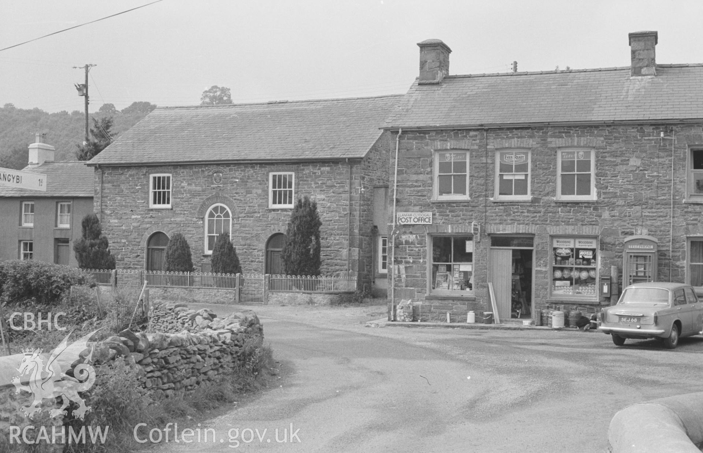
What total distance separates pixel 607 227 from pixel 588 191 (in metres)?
1.27

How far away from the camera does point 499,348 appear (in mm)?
16641

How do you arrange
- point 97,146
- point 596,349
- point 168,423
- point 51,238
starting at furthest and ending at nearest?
point 97,146, point 51,238, point 596,349, point 168,423

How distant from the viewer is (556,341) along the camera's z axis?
1828 cm

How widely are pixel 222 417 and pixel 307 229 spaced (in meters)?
20.0

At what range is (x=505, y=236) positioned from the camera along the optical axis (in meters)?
22.9

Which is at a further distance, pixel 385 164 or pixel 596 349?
pixel 385 164

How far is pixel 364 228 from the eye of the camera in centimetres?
3070

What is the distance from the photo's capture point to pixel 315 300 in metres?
28.0

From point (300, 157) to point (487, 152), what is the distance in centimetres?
1040

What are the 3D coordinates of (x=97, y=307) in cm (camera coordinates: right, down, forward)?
(-530, 168, 1500)

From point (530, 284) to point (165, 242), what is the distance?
1814cm

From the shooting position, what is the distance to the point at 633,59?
78.8ft

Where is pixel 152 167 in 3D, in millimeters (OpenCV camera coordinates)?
(-9479, -2794, 34219)

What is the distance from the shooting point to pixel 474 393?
11391 millimetres

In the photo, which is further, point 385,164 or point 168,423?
point 385,164

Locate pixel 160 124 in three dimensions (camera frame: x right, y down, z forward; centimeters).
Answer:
(-1002, -533, 3775)

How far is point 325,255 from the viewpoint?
100 feet

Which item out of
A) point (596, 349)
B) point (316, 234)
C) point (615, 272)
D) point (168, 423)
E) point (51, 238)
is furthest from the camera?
point (51, 238)

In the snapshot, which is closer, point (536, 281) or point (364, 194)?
point (536, 281)

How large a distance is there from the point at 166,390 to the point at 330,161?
70.9ft

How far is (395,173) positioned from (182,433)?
1560cm

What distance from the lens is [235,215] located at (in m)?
32.4
